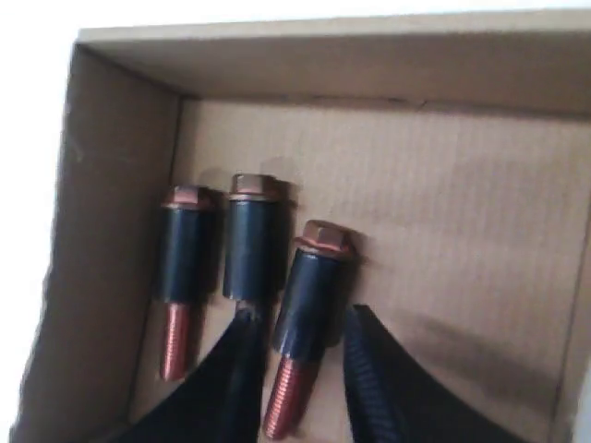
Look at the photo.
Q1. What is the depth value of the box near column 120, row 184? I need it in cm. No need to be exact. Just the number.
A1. 16

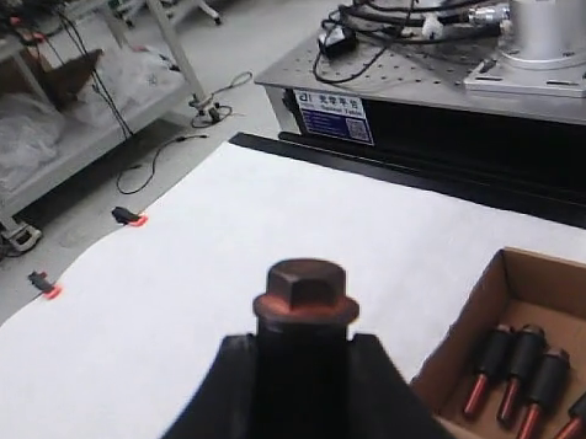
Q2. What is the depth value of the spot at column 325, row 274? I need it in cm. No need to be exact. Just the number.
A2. 10

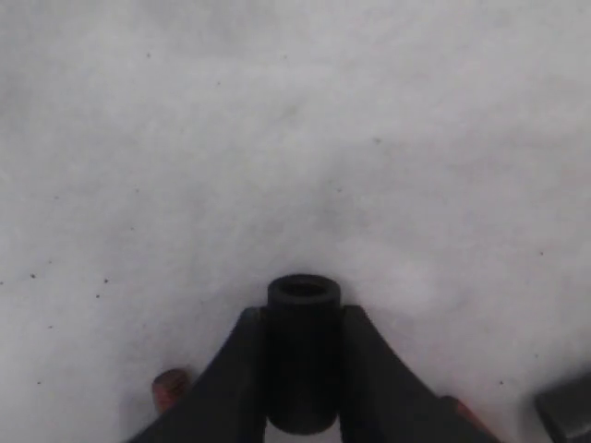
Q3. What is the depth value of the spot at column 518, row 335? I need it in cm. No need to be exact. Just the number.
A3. 12

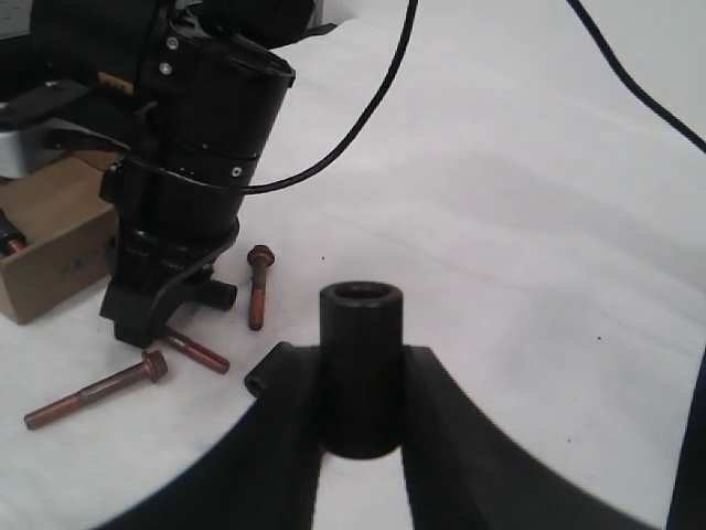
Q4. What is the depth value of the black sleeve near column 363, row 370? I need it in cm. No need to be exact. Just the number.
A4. 11

